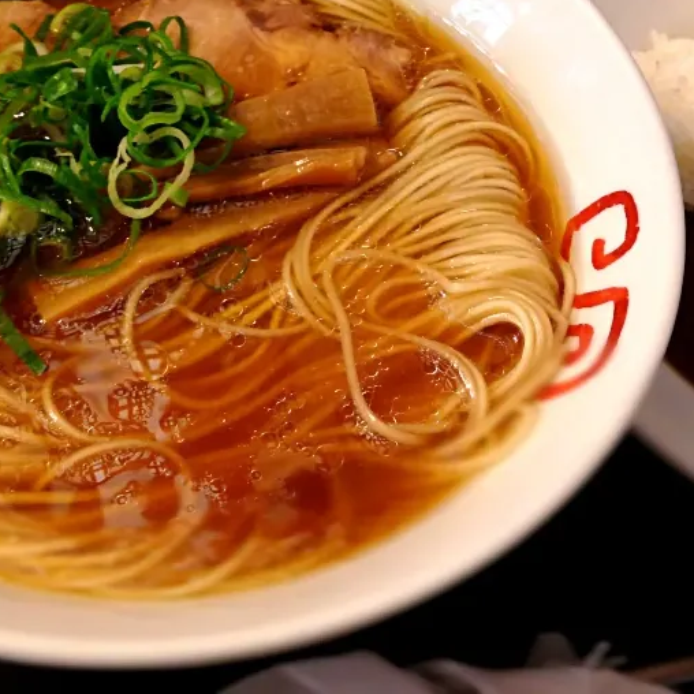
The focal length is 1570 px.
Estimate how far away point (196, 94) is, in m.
0.33
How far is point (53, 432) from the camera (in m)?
0.30
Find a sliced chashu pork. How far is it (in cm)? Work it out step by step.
Pixel: (271, 38)
Opposite edges: (126, 8), (407, 77)
Size in pixels = √((407 − 126)² + (77 − 8)²) = 289 px
Physical size ≈ 6.5 cm
Distance from the camera = focal length × physical size ÷ size in pixels = 1570 × 6.5 ÷ 289 = 35.3 cm
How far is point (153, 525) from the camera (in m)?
0.29
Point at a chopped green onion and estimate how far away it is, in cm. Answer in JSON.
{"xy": [96, 125], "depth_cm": 32.4}
